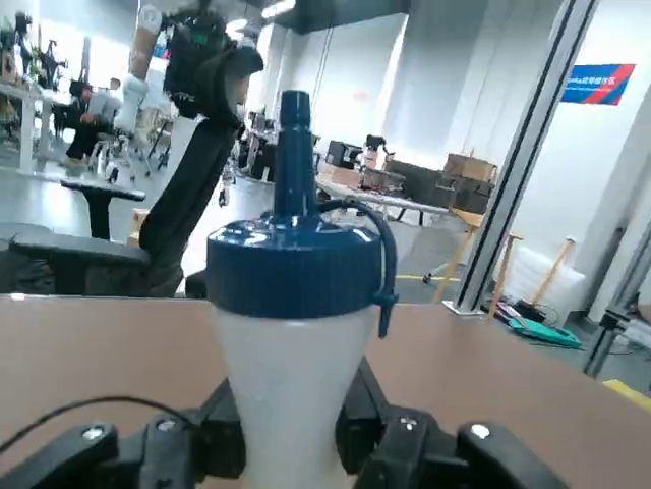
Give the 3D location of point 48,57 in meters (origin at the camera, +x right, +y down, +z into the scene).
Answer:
(-3.428, -2.338, 4.774)

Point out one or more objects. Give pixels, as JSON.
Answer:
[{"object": "transparent sauce bottle", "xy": [290, 347]}]

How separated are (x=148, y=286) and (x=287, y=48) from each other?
612.1 centimetres

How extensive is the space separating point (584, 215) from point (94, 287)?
3.345 m

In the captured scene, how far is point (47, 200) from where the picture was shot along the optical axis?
10.705 feet

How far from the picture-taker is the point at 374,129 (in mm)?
5506

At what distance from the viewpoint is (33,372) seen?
32.6 centimetres

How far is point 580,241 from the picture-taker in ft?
10.013

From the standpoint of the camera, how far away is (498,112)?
4.049 metres

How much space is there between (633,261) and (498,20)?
3.986 m

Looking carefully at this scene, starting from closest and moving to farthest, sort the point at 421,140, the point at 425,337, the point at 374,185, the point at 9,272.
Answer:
the point at 425,337 < the point at 9,272 < the point at 374,185 < the point at 421,140

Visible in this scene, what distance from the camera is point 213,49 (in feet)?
5.698

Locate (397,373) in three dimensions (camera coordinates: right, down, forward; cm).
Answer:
(8.2, 15.0, 47.2)

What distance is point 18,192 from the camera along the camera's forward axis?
3.283 meters

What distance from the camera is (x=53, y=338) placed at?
1.227ft

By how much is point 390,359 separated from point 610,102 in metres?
3.411

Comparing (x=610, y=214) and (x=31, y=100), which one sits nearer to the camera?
(x=610, y=214)

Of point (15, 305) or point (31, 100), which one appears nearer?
point (15, 305)
